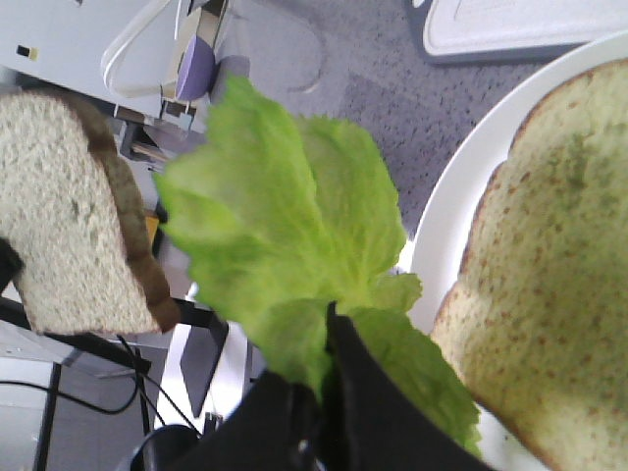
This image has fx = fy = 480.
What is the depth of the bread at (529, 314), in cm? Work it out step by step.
Real span: about 13.6 cm
Opposite edges: (529, 113), (529, 449)
Span in the image = 449 - 113 = 336 px
Distance = focal length * real span / span in the image = 480 * 13.6 / 336 = 19.4 cm
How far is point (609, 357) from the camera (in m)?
0.154
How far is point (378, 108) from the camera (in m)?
0.371
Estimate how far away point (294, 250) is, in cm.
11.5
